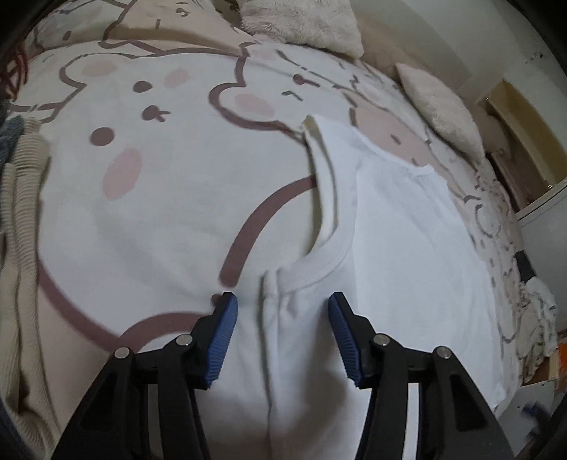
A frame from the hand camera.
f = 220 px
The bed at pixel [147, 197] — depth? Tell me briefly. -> Along the camera's viewing axis, the bed at pixel [147, 197] is 0.117 m out.
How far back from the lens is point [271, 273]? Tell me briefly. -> The estimated depth of point [271, 273] from the camera is 0.126 m.
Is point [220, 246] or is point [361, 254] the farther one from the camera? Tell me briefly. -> In this photo, of point [220, 246] and point [361, 254], the more distant one is point [361, 254].
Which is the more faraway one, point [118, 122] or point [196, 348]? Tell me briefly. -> Between point [196, 348] and point [118, 122], the one that lies farther from the camera is point [118, 122].
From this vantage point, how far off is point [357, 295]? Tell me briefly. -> Relative to the camera, point [357, 295] sits at a depth of 0.140 m.
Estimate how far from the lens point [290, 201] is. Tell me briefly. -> The camera sees point [290, 201] at a depth of 0.159 m.
